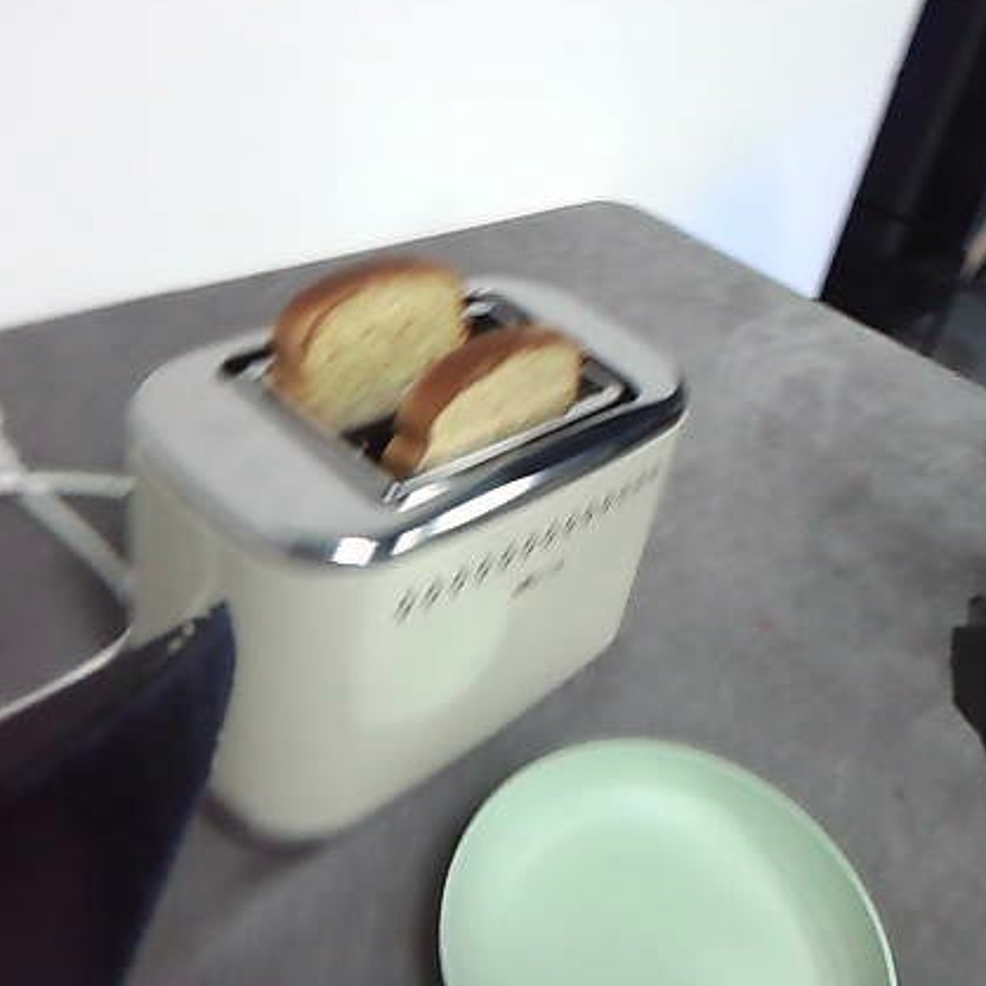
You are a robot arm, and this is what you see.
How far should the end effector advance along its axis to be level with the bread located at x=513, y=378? Roughly 315mm.
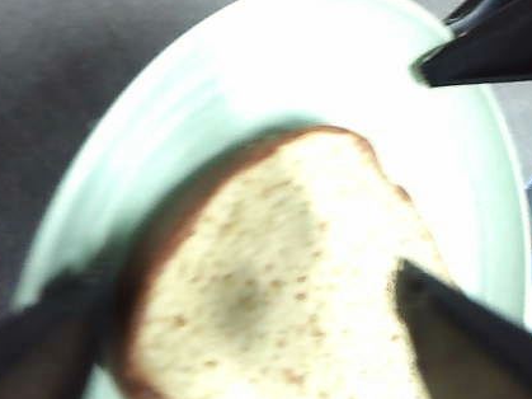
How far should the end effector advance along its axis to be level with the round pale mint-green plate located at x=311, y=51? Roughly 39mm.
